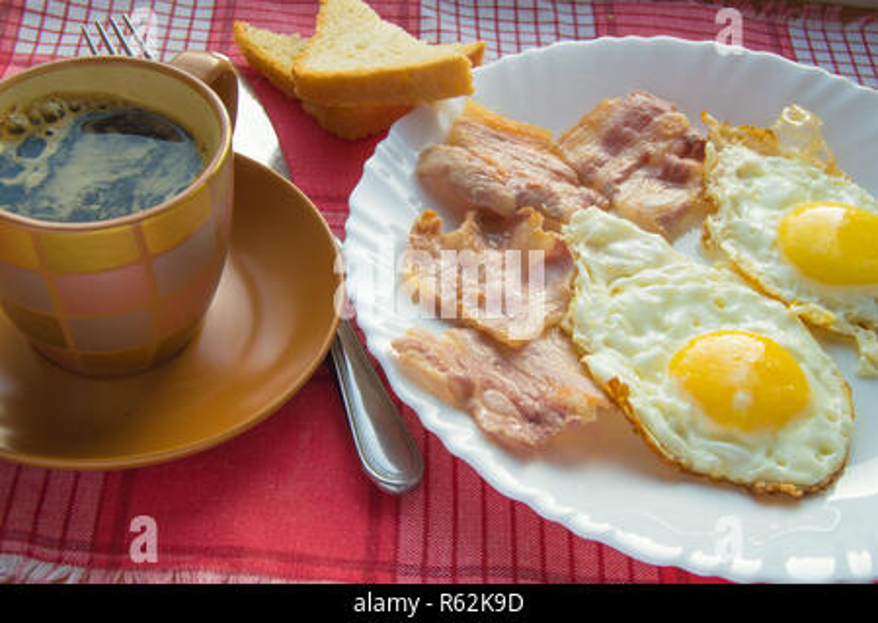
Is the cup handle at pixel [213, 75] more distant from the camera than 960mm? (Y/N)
N
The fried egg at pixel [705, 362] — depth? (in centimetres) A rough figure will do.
39
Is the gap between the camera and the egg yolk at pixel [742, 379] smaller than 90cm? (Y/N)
Y
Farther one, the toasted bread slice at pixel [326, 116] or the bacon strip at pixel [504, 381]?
toasted bread slice
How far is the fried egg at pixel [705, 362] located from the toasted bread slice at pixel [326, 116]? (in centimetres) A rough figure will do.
17
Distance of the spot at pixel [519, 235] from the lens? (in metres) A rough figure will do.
0.43
